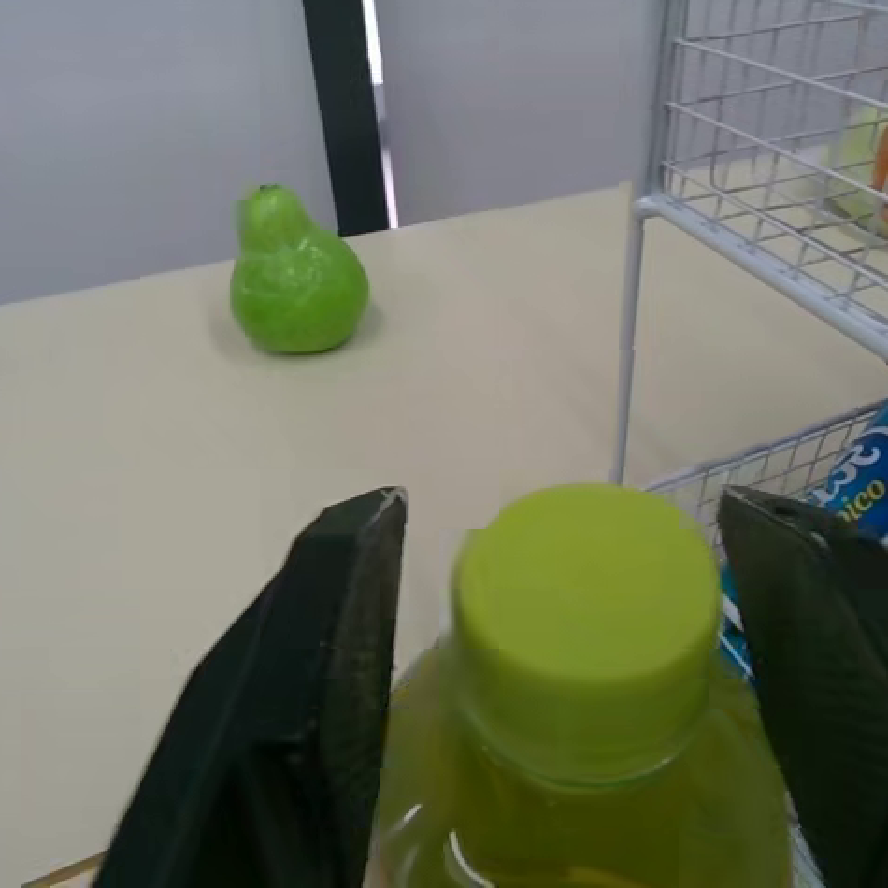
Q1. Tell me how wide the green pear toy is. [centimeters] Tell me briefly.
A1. 6.7 cm

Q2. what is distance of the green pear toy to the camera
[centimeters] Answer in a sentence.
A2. It's about 38.3 cm away.

